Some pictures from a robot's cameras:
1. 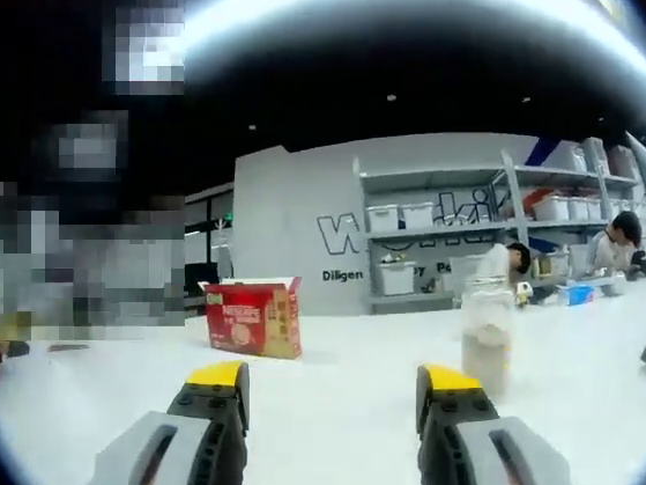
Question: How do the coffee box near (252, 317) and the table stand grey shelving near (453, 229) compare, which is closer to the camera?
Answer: coffee box

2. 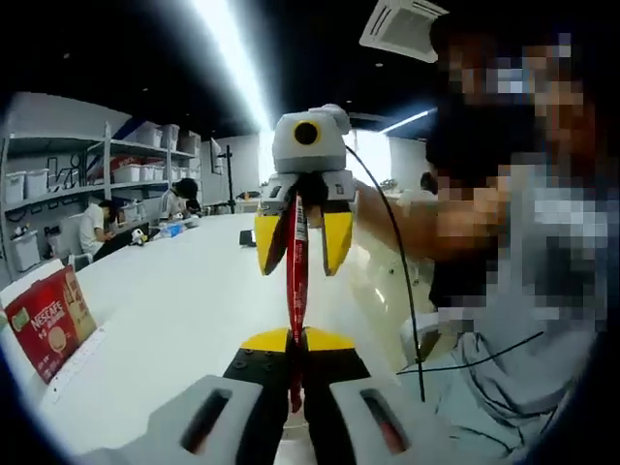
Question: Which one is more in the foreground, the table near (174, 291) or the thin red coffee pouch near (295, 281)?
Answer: thin red coffee pouch

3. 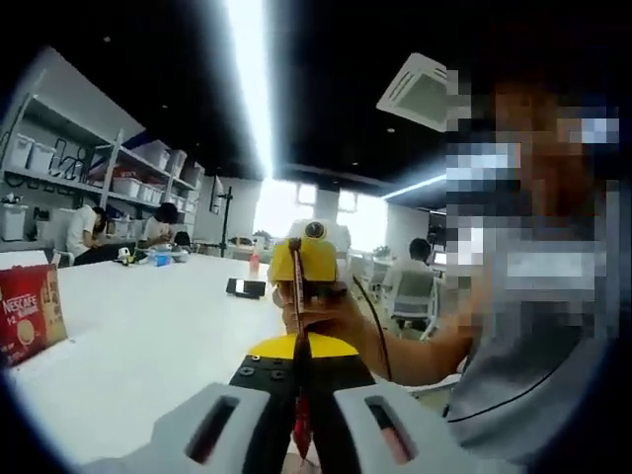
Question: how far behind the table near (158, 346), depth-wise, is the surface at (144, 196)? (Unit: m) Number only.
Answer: 1.95

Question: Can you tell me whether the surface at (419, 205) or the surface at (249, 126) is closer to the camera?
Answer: surface at (249, 126)

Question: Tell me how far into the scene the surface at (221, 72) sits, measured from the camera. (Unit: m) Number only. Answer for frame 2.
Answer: 1.94

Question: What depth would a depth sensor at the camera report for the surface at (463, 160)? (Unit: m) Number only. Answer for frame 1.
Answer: 2.46

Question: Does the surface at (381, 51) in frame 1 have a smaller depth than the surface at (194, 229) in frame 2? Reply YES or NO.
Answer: NO

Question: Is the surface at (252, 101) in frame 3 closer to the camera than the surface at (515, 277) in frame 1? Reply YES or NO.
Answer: NO

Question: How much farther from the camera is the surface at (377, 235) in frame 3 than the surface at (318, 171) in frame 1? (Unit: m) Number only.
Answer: 2.32

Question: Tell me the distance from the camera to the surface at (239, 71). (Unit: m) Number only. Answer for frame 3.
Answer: 1.62

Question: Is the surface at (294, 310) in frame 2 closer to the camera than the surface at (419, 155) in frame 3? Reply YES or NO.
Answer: YES

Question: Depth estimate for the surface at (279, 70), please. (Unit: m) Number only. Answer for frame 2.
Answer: 2.15

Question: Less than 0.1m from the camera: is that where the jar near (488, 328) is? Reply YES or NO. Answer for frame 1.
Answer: NO

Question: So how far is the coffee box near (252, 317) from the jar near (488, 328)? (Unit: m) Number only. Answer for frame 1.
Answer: 0.46

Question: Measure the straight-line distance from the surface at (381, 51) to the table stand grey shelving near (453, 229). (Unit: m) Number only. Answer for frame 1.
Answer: 1.64

